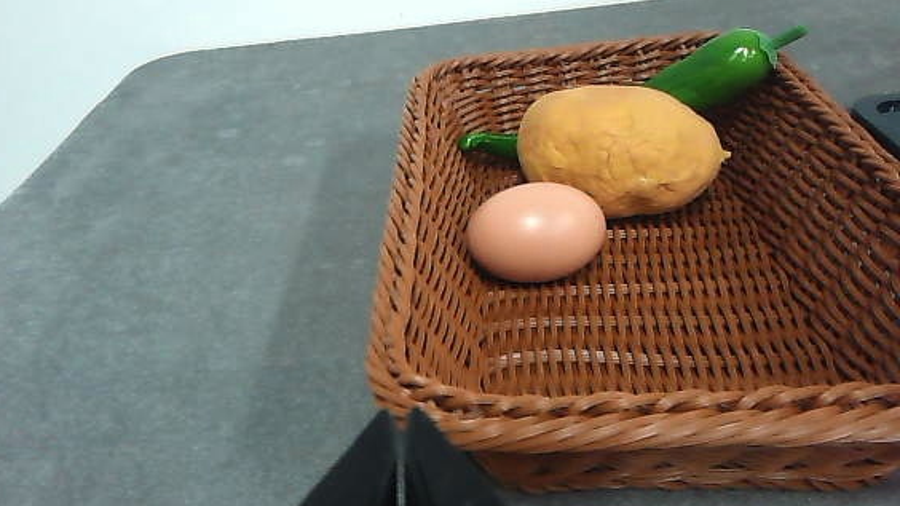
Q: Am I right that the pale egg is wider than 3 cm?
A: Yep
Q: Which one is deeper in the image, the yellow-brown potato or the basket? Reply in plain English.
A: Out of the basket and the yellow-brown potato, the one further from the camera is the yellow-brown potato.
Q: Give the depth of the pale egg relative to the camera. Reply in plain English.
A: Along the camera's viewing axis, the pale egg is 30.3 cm out.
